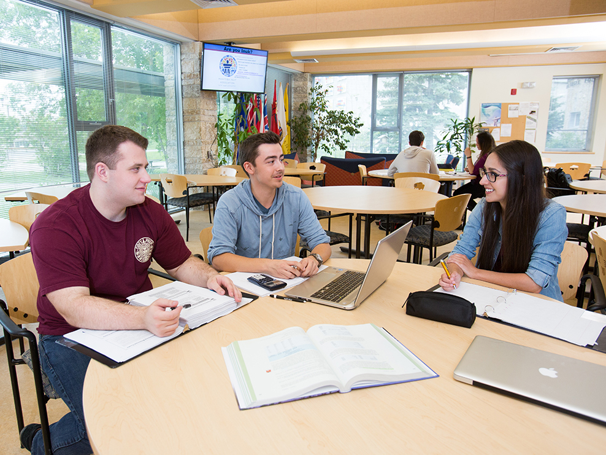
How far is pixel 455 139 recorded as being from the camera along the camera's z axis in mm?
9912

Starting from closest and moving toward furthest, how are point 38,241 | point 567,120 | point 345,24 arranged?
point 38,241
point 345,24
point 567,120

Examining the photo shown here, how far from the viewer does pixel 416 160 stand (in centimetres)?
555

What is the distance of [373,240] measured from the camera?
528 centimetres

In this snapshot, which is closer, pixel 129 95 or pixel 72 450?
pixel 72 450

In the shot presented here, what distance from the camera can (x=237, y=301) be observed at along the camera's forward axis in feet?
4.29

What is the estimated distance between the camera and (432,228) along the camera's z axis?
3.17m

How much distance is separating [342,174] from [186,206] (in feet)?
10.8

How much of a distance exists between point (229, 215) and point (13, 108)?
142 inches

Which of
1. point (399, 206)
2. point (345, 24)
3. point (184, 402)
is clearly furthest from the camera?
point (345, 24)

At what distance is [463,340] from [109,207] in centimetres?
121

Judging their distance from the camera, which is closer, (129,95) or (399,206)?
(399,206)

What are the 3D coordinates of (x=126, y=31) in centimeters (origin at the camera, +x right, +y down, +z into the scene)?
(-242, -269, 562)

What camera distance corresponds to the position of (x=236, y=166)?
653cm

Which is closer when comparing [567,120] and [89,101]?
[89,101]

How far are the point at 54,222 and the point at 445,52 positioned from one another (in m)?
9.25

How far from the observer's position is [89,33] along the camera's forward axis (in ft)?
16.5

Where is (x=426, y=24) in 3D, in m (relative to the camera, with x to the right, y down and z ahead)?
(1.78, -2.93, 5.97)

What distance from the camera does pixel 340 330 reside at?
1061 millimetres

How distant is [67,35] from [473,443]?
5.61 metres

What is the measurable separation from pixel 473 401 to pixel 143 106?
6.28 m

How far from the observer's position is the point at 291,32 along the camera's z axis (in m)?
6.44

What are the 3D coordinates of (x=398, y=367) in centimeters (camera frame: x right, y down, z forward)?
(22, 32, 94)
